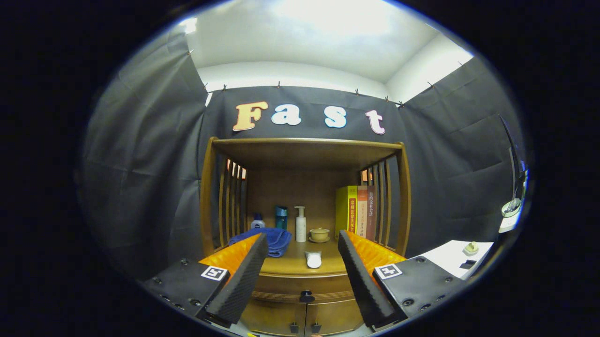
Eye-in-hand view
Prompt: Estimate how far the spot at pixel column 431, row 172 lies from the spot at pixel column 192, row 97 in the physical scene. Give it in cm.
Response: 226.6

Prompt: Of the spot at pixel column 192, row 97 and the spot at pixel column 303, row 98, which has the smaller depth?
Response: spot at pixel column 192, row 97

Prompt: Which object lies further away from the lens, the spot at pixel column 308, row 192 or the spot at pixel column 431, row 172?
Response: spot at pixel column 431, row 172

Prompt: how far between the spot at pixel column 276, row 178 and the spot at pixel column 308, row 192
Give it in cm.
Response: 16.3

Prompt: How far does the camera sit from the spot at pixel column 281, row 117? Give it in cm.
Response: 123.9

Prompt: Is the distance from the camera to the spot at pixel column 349, row 125 greater than the distance to the spot at pixel column 276, row 178? Reply YES or NO.
Response: YES

